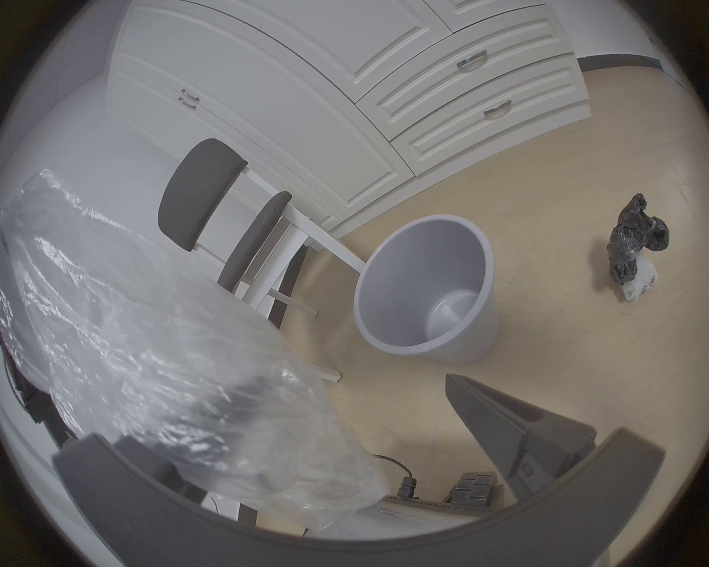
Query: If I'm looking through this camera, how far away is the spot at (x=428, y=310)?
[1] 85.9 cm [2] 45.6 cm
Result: 2
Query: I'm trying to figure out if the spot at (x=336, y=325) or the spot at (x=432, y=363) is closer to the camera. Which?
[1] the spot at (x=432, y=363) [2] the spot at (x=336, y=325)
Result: 1
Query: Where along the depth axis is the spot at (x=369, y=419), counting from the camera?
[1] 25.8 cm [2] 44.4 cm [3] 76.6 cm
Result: 2
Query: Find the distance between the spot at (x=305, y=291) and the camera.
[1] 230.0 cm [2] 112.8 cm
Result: 2
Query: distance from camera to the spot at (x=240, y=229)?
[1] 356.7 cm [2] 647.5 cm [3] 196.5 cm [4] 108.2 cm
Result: 4
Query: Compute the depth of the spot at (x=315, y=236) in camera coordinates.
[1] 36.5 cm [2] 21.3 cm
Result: 1
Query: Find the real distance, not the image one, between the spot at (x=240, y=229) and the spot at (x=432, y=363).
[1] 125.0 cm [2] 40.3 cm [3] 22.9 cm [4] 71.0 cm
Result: 1
